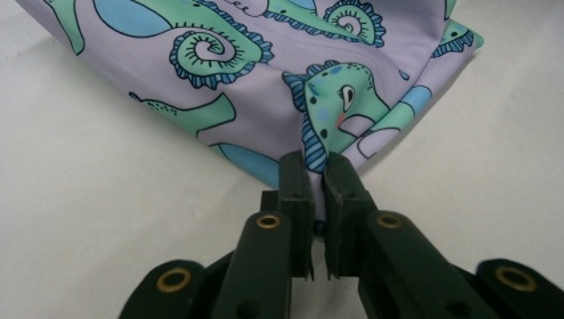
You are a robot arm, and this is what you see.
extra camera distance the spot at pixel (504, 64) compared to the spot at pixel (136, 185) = 0.032 meters
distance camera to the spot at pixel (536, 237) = 0.104 meters
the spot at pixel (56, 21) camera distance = 0.107 meters
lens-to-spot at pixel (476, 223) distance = 0.107 meters
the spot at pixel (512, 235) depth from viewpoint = 0.105 meters
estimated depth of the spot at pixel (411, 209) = 0.110 meters
